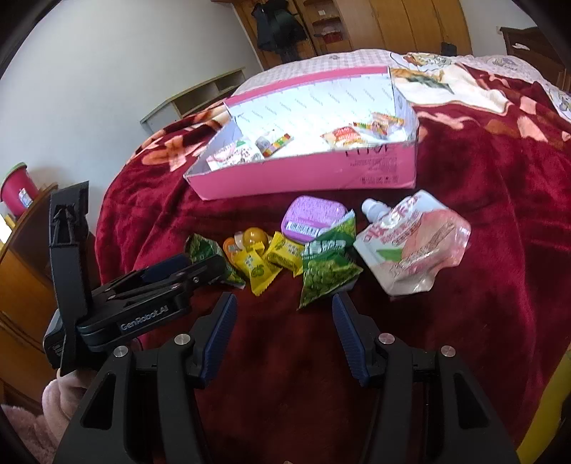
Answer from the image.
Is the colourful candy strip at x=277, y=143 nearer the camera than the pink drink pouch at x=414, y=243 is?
no

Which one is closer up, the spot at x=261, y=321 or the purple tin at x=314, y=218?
the spot at x=261, y=321

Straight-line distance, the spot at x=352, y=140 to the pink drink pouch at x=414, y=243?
148 mm

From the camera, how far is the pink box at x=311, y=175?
205 mm

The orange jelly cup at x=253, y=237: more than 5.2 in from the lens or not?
yes

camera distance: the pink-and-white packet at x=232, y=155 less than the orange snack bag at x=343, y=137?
no

